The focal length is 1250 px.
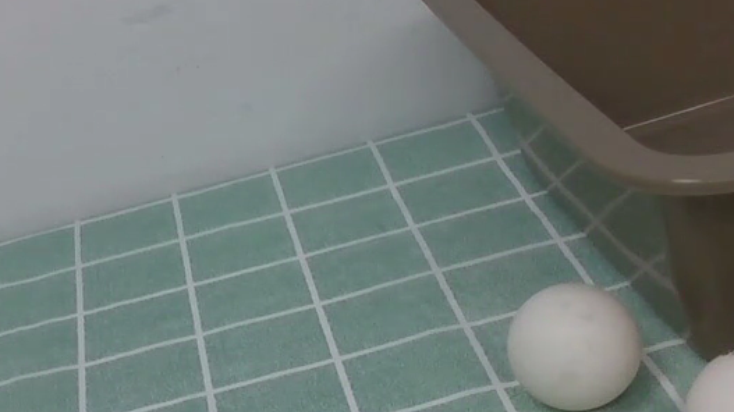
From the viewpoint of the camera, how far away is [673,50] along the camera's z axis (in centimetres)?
55.7

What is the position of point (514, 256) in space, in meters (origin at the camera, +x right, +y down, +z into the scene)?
(0.056, 0.020, 0.494)

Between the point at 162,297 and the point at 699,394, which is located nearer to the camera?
the point at 699,394

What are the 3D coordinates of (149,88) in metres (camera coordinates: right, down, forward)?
(-0.099, -0.054, 0.574)

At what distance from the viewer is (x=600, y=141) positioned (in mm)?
367

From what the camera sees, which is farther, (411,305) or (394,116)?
(394,116)

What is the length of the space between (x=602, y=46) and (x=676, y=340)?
0.535ft

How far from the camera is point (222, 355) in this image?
0.47 metres

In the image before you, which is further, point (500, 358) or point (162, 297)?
point (162, 297)

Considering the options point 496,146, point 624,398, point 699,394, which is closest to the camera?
point 699,394

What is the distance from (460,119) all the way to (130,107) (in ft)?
0.51

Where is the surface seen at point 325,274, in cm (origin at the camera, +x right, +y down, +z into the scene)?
(-1.7, 2.8, 50.6)

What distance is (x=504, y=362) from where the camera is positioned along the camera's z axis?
0.43 m

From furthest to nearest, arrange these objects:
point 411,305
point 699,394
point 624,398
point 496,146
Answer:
point 496,146
point 411,305
point 624,398
point 699,394

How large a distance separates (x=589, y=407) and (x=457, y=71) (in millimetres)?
243

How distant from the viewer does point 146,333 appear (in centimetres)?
49.1

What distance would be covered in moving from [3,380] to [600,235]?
23.3cm

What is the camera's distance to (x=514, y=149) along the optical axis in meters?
0.57

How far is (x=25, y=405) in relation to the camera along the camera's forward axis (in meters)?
0.46

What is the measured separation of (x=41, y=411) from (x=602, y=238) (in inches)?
8.47

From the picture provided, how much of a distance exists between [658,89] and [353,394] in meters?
0.21

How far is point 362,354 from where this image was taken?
453mm

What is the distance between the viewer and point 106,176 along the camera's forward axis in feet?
1.93
